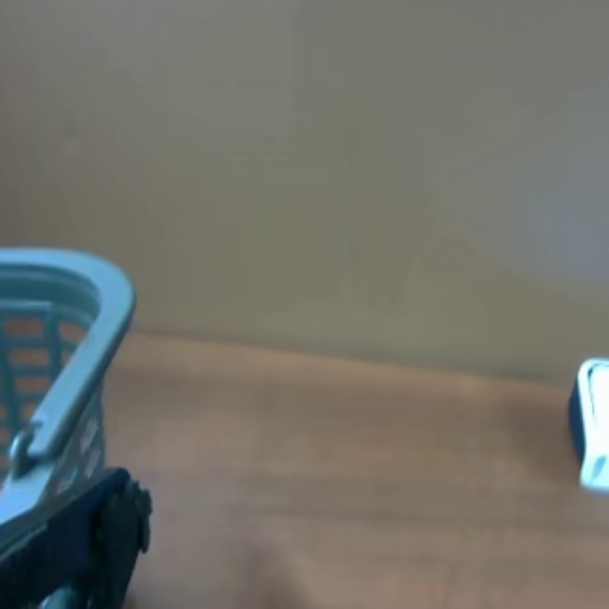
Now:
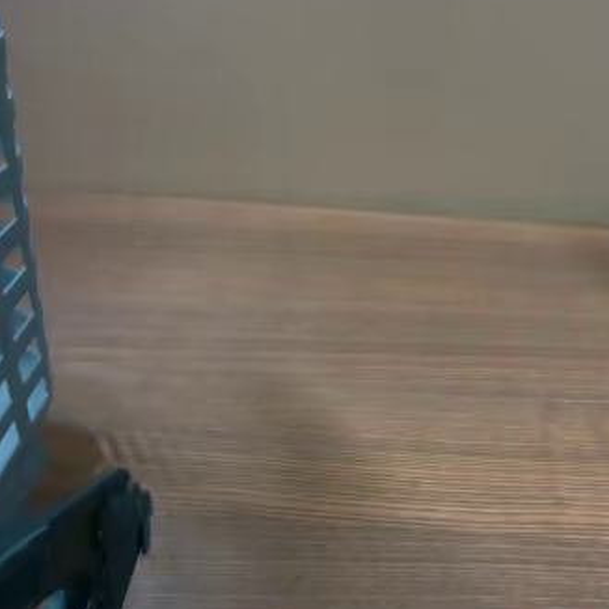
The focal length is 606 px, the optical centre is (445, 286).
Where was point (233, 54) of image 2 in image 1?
[233, 243]
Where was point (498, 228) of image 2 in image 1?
[440, 380]
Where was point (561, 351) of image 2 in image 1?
[470, 518]
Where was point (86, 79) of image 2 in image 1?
[112, 253]
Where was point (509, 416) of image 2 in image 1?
[423, 583]
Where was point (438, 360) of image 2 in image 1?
[378, 528]
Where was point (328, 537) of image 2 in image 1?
out of view
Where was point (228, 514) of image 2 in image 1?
out of view
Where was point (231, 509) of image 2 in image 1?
out of view
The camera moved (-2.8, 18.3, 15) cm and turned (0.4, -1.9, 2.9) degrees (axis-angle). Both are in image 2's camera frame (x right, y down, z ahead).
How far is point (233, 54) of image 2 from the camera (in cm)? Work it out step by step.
Match in image 1: (233, 243)
Lens distortion: small
With the camera's turn undone = (233, 243) rotated by (-0.4, 1.9, -2.9) degrees = (254, 258)
Shift in y = 258 − 54 = 204 px
Pixels from centre = 258 − 286 = -28 px
Depth = (focal length × move down − pixels from centre × move ahead) / shift = (606 × 18.3 − (-28) × 15) / 204 = (11089.8 − (-420)) / 204 = 11509.8 / 204 = 56.4 cm
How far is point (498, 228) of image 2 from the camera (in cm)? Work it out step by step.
Match in image 1: (440, 380)
Lens distortion: small
With the camera's turn undone = (440, 380) rotated by (-0.4, 1.9, -2.9) degrees = (465, 384)
Shift in y = 384 − 228 = 156 px
Pixels from centre = 384 − 286 = 98 px
Depth = (focal length × move down − pixels from centre × move ahead) / shift = (606 × 18.3 − 98 × 15) / 156 = (11089.8 − 1470) / 156 = 9619.8 / 156 = 61.7 cm
